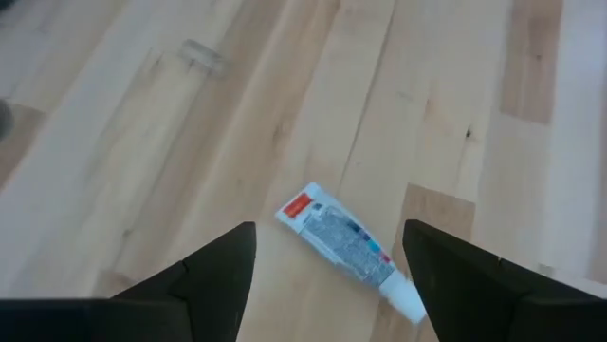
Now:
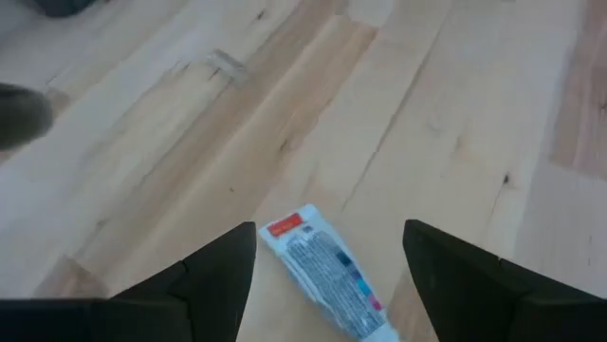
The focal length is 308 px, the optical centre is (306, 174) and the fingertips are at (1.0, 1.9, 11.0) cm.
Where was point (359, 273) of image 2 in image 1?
[368, 235]
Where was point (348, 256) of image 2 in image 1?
[356, 223]
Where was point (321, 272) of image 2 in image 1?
[336, 239]
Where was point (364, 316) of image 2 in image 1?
[378, 268]
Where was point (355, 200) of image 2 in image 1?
[349, 173]
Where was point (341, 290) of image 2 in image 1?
[356, 251]
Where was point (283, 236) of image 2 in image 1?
[298, 215]
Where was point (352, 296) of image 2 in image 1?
[366, 255]
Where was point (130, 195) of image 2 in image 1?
[145, 203]
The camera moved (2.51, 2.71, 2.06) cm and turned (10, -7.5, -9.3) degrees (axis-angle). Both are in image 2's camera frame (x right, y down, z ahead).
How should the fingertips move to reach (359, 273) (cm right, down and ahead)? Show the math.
Match in image 1: (368, 235)
Lens distortion: small
Corrected for the turn = (368, 235) rotated by (-10, 7.5, 9.3) degrees = (400, 310)
Shift in x = 400 − 359 = 41 px
Pixels from centre = 400 − 306 = 94 px
Depth = (focal length × move right − pixels from centre × move ahead) ÷ shift = (308 × 2.51 − 94 × 2.06) ÷ 41 = (773.08 − 193.64) ÷ 41 = 579.44 ÷ 41 = 14.1 cm
Right of the camera = (x − centre x) × depth ÷ focal length = (359 − 306) × 14.1 ÷ 308 = 2.4 cm
Down from the camera = (y − centre y) × depth ÷ focal length = (273 − 174) × 14.1 ÷ 308 = 4.5 cm
Offset = (right, down, depth) − fingertips = (2.4, 4.5, 14.1) − (1.0, 1.9, 11.0) = (1.4, 2.6, 3.1) cm
Would the fingertips close on that exact spot? no
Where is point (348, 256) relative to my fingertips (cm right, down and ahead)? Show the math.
Match in image 1: (356, 223)
Lens distortion: small
Corrected for the turn = (356, 223) rotated by (-10, 7.5, 9.3) degrees = (388, 294)
Shift in x = 388 − 348 = 40 px
Pixels from centre = 388 − 306 = 82 px
Depth = (focal length × move right − pixels from centre × move ahead) ÷ shift = (308 × 2.51 − 82 × 2.06) ÷ 40 = (773.08 − 168.92) ÷ 40 = 604.16 ÷ 40 = 15.1 cm
Right of the camera = (x − centre x) × depth ÷ focal length = (348 − 306) × 15.1 ÷ 308 = 2.1 cm
Down from the camera = (y − centre y) × depth ÷ focal length = (256 − 174) × 15.1 ÷ 308 = 4.0 cm
Offset = (right, down, depth) − fingertips = (2.1, 4.0, 15.1) − (1.0, 1.9, 11.0) = (1.1, 2.1, 4.1) cm
Would the fingertips close on that exact spot? no
